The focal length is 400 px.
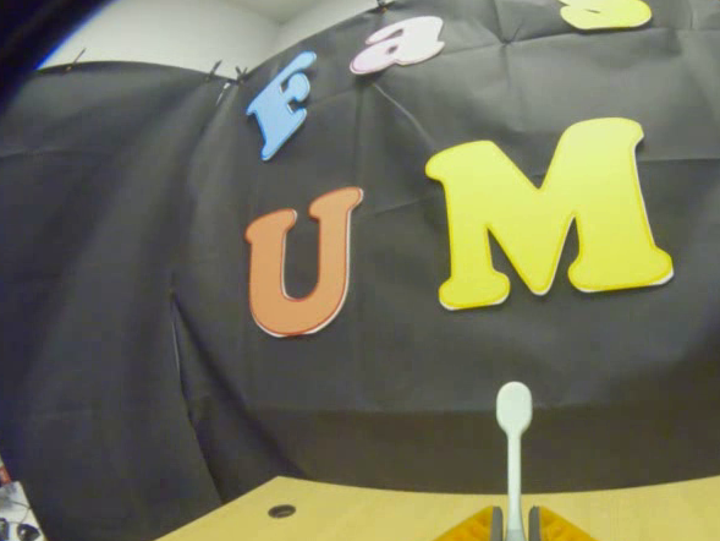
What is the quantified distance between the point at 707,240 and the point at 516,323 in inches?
12.33

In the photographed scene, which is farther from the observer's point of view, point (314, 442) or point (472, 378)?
point (314, 442)

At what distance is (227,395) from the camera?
81.8 cm

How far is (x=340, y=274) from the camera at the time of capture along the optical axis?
705mm

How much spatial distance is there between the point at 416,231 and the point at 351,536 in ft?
1.802

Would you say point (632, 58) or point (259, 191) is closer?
point (632, 58)

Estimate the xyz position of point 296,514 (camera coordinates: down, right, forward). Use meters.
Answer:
(0.444, -0.154, 0.549)

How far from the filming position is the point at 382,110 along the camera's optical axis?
75.9 centimetres

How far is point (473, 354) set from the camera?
539 millimetres

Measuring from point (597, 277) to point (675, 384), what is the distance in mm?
207

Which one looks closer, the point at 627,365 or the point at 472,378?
the point at 627,365

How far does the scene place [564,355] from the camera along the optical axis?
0.464 meters

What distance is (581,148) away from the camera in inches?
20.38

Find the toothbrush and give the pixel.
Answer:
(512, 466)

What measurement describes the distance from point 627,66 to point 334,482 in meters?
1.040

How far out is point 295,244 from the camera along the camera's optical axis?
30.98 inches

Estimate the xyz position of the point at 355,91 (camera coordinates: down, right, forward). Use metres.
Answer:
(-0.460, -0.055, 0.815)

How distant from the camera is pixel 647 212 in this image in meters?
0.438
